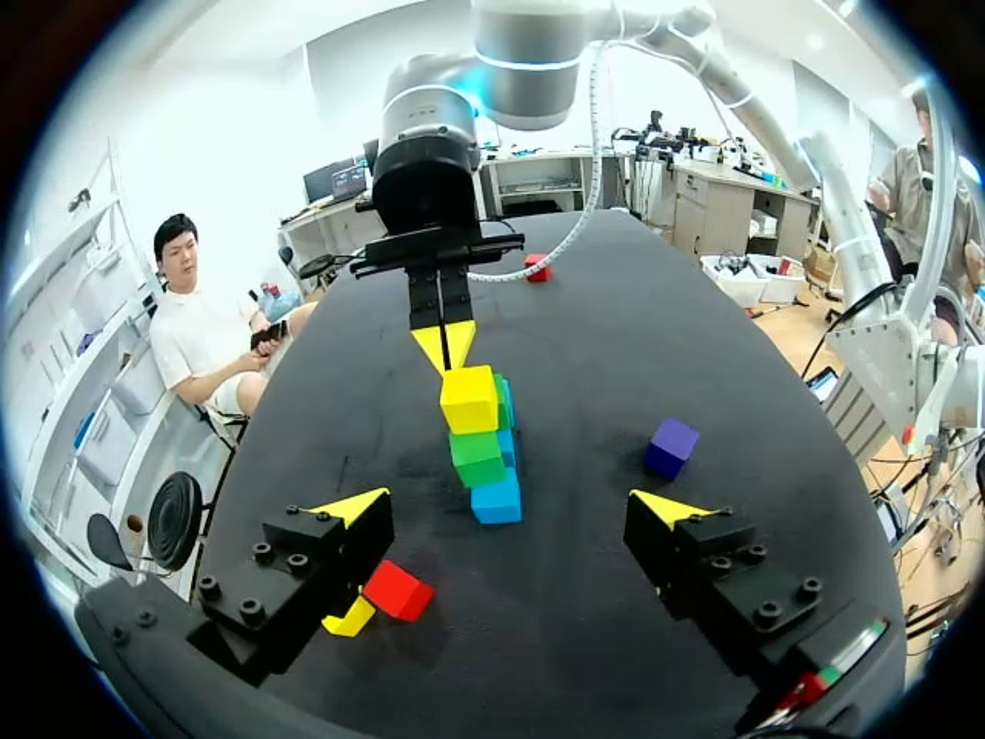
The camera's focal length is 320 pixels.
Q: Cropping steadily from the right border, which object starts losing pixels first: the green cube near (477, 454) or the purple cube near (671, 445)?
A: The purple cube
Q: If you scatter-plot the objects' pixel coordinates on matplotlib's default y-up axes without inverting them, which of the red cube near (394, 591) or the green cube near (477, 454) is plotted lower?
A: The green cube
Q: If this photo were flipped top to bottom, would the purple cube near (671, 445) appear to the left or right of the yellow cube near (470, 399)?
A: Right
